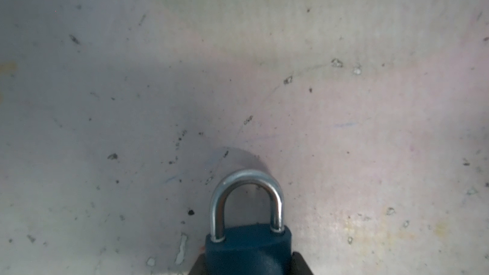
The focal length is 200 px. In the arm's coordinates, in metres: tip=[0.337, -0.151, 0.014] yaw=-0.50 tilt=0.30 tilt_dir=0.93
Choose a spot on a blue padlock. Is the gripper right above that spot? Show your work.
Blue padlock: pixel (248, 253)
Going straight down, the gripper lands at: (246, 262)
Gap right in the image ≈ 0.000 m
Gap up in the image ≈ 0.014 m
Image right, in the arm's axes = (cos(yaw), sin(yaw)) = (cos(-0.50), sin(-0.50)) = (0.878, -0.479)
Image up, in the arm's axes = (-sin(yaw), cos(yaw)) = (0.479, 0.878)
Move = gap right · image right + gap up · image up = 0.000 · (0.878, -0.479) + 0.014 · (0.479, 0.878) = (0.007, 0.012) m
Goal = tip + move = (0.337, -0.151) + (0.007, 0.012) = (0.344, -0.139) m
Distance to move = √(0.007² + 0.012²) = 0.014 m
Lined up (within 0.02 m)? 0.014 < 0.02, so yes
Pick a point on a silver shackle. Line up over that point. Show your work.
Silver shackle: pixel (242, 177)
Going straight down, the gripper lands at: (246, 262)
Gap right in the image ≈ -0.002 m
Gap up in the image ≈ 0.039 m
Image right, in the arm's axes = (cos(yaw), sin(yaw)) = (cos(-0.50), sin(-0.50)) = (0.878, -0.479)
Image up, in the arm's axes = (-sin(yaw), cos(yaw)) = (0.479, 0.878)
Move = gap right · image right + gap up · image up = -0.002 · (0.878, -0.479) + 0.039 · (0.479, 0.878) = (0.017, 0.035) m
Goal = tip + move = (0.337, -0.151) + (0.017, 0.035) = (0.354, -0.116) m
Distance to move = √(0.017² + 0.035²) = 0.039 m
Already lined up (within 0.02 m)? 0.039 ≥ 0.02, so no
